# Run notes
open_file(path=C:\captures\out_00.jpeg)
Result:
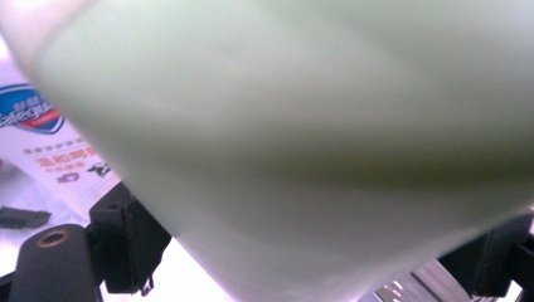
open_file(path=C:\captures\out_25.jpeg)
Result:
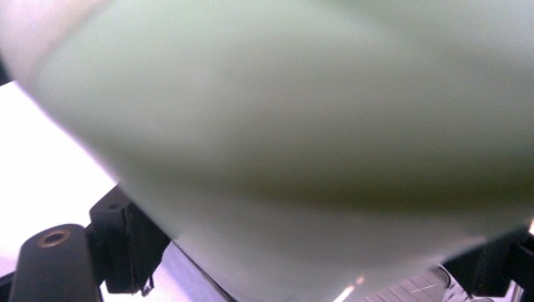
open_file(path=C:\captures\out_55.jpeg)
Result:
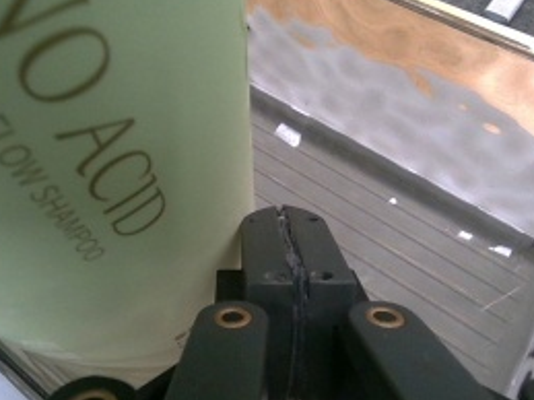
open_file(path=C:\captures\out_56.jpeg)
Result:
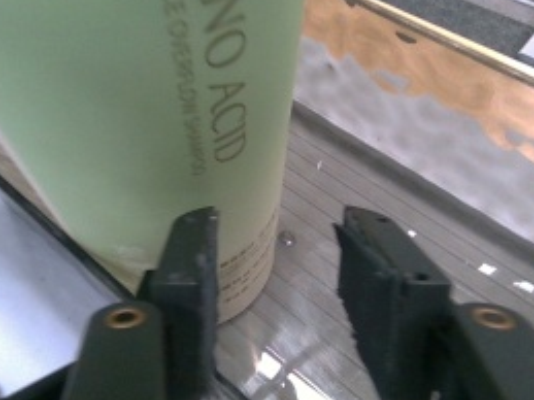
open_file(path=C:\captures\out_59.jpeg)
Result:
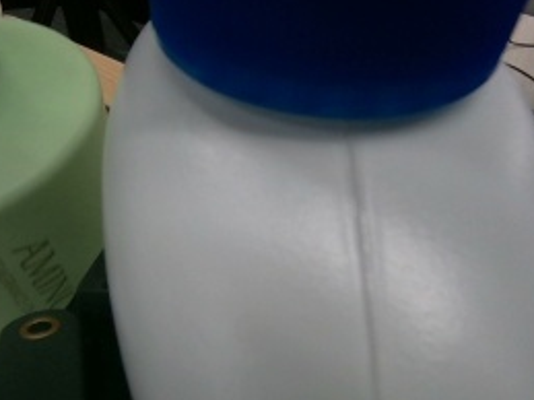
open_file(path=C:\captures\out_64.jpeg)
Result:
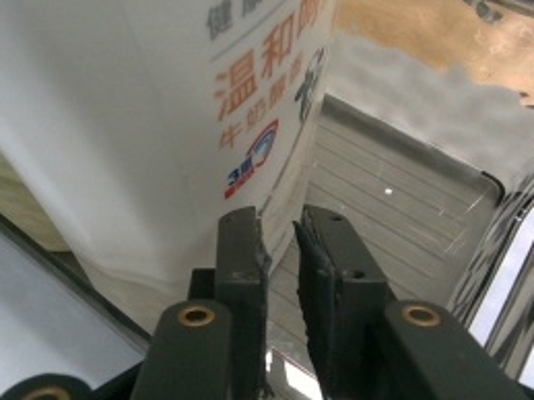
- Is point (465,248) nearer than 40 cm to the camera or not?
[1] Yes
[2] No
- 1
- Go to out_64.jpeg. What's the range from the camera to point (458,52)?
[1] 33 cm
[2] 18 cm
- 2
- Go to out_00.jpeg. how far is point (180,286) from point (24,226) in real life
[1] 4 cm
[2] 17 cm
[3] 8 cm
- 2
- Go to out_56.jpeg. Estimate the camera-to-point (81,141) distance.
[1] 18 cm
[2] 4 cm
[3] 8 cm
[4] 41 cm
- 3
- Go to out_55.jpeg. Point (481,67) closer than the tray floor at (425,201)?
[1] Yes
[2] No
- 1
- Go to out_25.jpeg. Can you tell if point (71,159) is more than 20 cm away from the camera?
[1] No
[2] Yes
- 2
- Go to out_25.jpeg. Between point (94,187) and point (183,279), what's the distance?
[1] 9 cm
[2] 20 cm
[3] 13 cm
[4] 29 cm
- 3
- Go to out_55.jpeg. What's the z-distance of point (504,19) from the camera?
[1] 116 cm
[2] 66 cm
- 1
